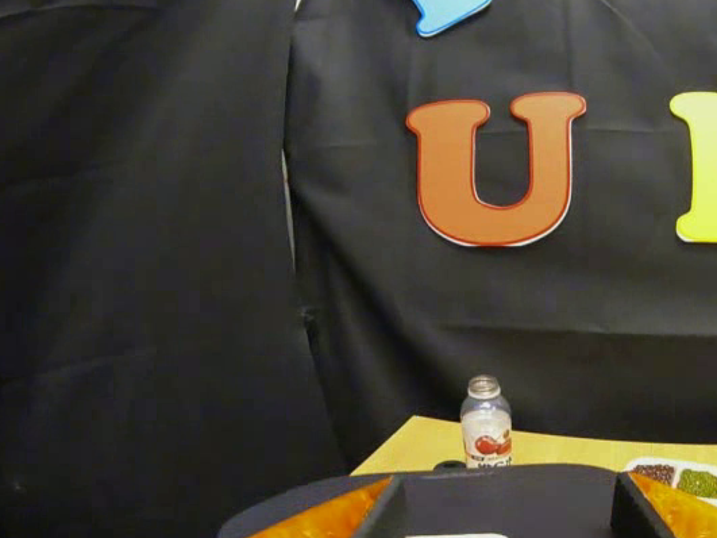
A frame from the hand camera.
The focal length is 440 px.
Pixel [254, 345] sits 83.5 centimetres from the camera.
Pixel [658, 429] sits 56.0 centimetres from the camera.
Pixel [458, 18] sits 73.1 centimetres from the camera.
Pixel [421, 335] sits 79.7 centimetres from the camera.
